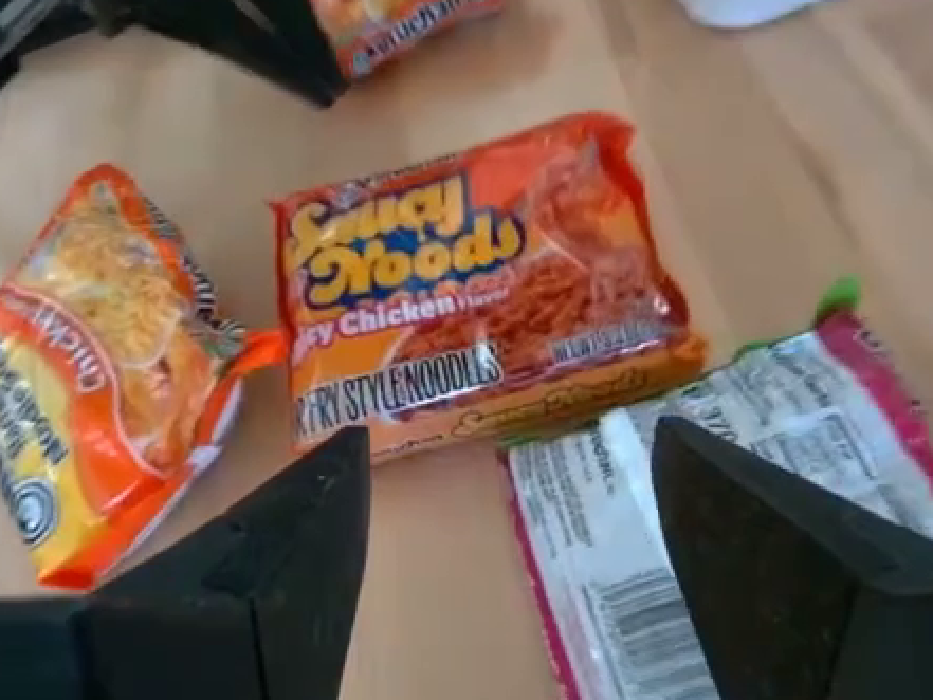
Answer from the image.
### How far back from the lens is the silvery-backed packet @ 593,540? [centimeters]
17.4

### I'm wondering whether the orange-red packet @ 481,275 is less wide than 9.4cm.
No

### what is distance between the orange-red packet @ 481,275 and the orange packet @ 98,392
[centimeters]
13.7

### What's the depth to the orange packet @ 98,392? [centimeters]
23.5

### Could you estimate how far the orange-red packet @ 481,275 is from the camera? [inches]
8.5

